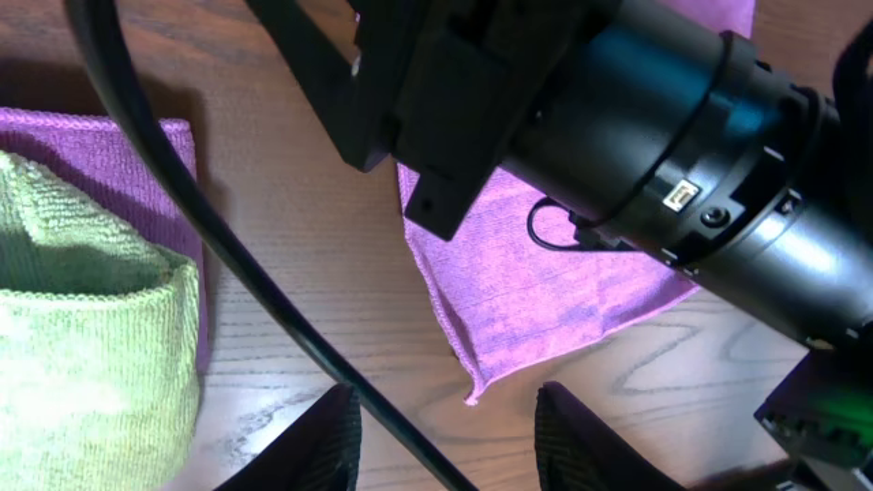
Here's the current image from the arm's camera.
[request] What's the along-axis gap between the gripper tips and the green cloth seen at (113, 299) in cm?
[reply] 5.8 cm.
[request] Should the TCP slide left or right to align with the green cloth?
[reply] Left.
